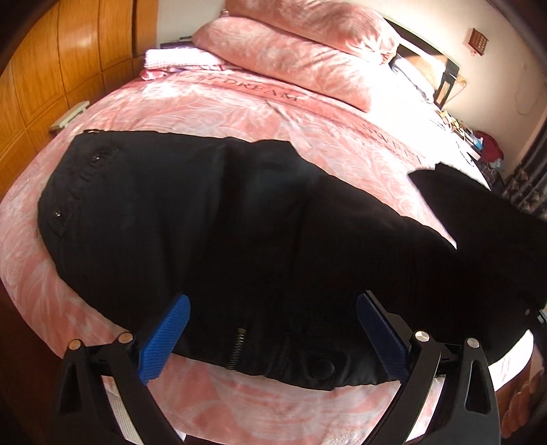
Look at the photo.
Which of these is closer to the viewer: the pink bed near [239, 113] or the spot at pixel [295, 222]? The spot at pixel [295, 222] is the nearer one.
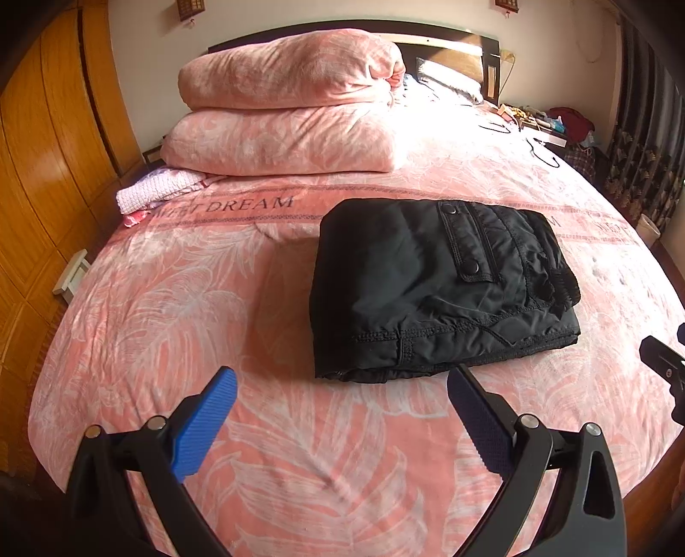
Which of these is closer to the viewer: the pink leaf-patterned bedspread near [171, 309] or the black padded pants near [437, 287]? The black padded pants is the nearer one.
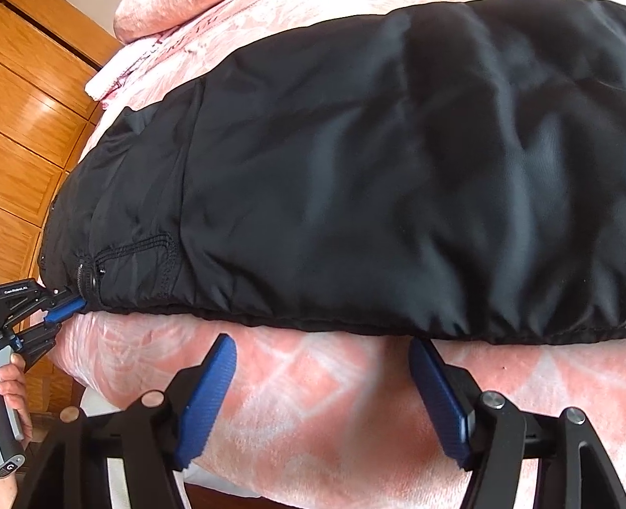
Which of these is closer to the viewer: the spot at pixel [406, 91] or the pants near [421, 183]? The pants near [421, 183] is the nearer one.
